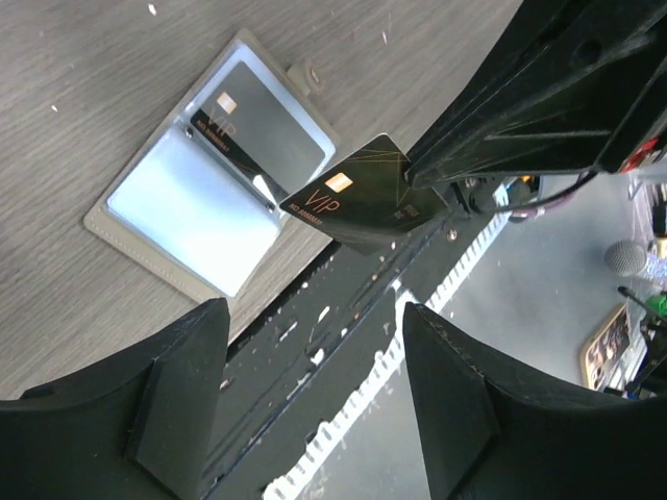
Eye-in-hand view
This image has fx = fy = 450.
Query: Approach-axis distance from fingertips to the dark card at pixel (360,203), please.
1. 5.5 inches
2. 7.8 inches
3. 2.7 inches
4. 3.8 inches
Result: 3
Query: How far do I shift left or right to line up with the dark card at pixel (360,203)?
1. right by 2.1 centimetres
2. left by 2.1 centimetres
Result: 1
